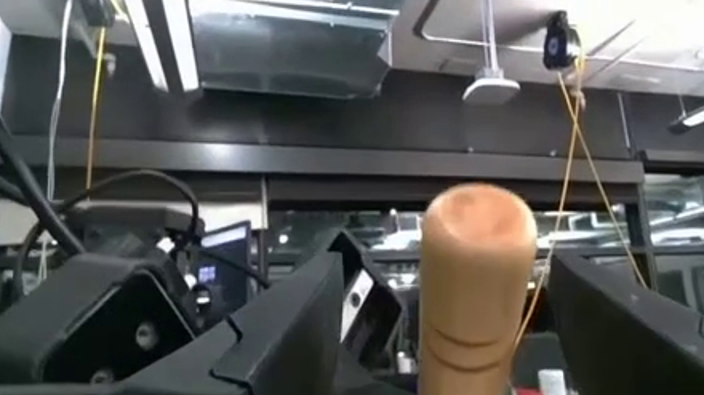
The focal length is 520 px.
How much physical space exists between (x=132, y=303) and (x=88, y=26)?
357.4cm

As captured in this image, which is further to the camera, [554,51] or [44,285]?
[554,51]

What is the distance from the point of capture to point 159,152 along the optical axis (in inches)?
132.73

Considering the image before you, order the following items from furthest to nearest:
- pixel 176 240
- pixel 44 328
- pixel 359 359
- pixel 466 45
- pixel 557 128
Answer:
pixel 557 128 → pixel 466 45 → pixel 176 240 → pixel 359 359 → pixel 44 328

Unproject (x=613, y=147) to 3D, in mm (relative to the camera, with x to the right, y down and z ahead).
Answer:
(2228, -420, 4170)

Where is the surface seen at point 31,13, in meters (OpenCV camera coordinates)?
(-1.934, -1.120, 3.297)

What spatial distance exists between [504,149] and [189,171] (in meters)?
2.25

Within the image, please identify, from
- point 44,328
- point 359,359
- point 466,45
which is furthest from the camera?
point 466,45

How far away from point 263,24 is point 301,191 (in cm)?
114.3

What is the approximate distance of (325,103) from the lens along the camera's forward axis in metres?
3.67

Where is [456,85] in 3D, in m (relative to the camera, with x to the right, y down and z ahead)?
(0.817, -0.866, 3.916)

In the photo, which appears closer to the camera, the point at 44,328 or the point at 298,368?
the point at 298,368

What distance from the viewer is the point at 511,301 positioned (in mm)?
79

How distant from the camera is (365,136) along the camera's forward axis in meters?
3.67

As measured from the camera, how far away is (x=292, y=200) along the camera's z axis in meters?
3.58

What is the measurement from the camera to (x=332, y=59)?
10.451 ft

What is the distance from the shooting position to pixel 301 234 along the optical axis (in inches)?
142.41

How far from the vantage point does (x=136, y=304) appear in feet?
0.58

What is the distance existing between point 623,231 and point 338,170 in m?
2.53

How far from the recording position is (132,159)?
3333 mm

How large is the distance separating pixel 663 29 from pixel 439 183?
1.94 meters

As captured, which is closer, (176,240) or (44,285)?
(44,285)

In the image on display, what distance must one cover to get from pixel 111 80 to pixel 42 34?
0.54 meters
